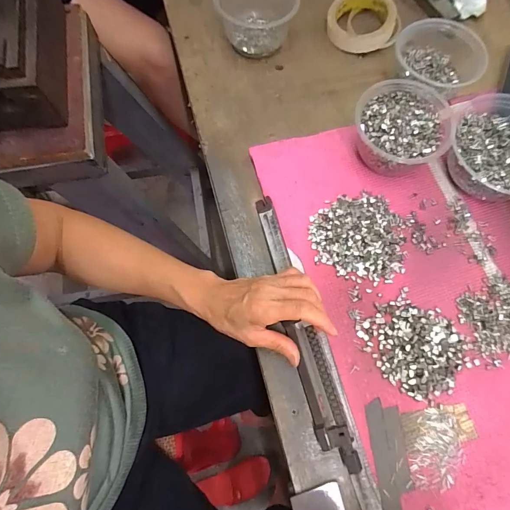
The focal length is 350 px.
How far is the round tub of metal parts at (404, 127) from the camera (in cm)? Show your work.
Opposite edges: (354, 125), (454, 125)
Physical size ≈ 12.6 cm
Apparent size = 454 - 354 = 100 px
Depth = focal length * physical size / apparent size = 350 * 12.6 / 100 = 44.1 cm
